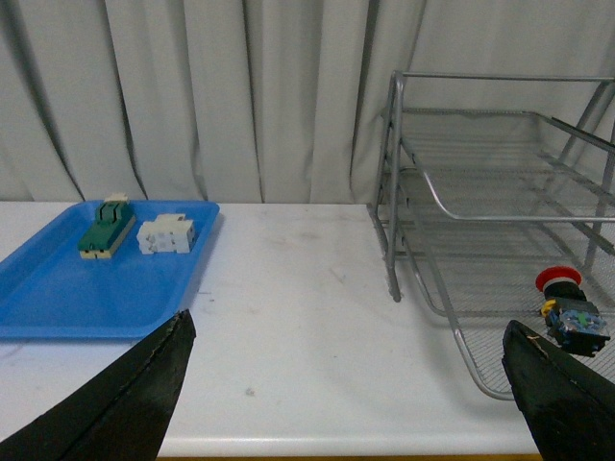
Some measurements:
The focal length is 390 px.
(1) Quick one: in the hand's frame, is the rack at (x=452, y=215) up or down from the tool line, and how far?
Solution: down 9.7 cm
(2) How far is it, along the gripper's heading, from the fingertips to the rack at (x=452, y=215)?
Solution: about 25.0 cm
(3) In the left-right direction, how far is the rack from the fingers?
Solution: right 13.0 cm
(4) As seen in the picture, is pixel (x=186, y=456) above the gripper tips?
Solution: no
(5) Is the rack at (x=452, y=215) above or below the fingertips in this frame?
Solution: above
